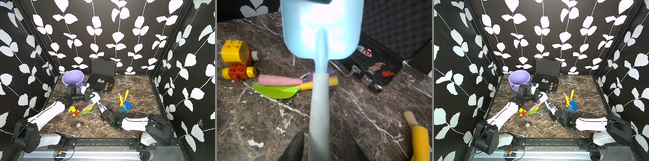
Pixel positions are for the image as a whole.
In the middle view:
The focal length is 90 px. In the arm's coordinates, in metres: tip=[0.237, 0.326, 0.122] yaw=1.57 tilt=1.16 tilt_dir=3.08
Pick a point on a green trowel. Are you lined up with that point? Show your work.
Green trowel: at (276, 91)
Going straight down, the gripper lands at: (323, 134)
Gap right in the picture ≈ -0.103 m
Gap up in the picture ≈ 0.107 m
Picture right, in the arm's axes = (cos(yaw), sin(yaw)) = (cos(1.57), sin(1.57)) = (0.001, 1.000)
Picture up, in the arm's axes = (-sin(yaw), cos(yaw)) = (-1.000, 0.001)
Move = gap right × picture right + gap up × picture up = -0.103 × (0.001, 1.000) + 0.107 × (-1.000, 0.001) = (-0.107, -0.103) m
New position = tip + move = (0.237, 0.326) + (-0.107, -0.103) = (0.130, 0.223) m
Length of the move = √((-0.107)² + (-0.103)²) = 0.149 m
Lined up (within 0.02 m)? 0.149 ≥ 0.02, so no
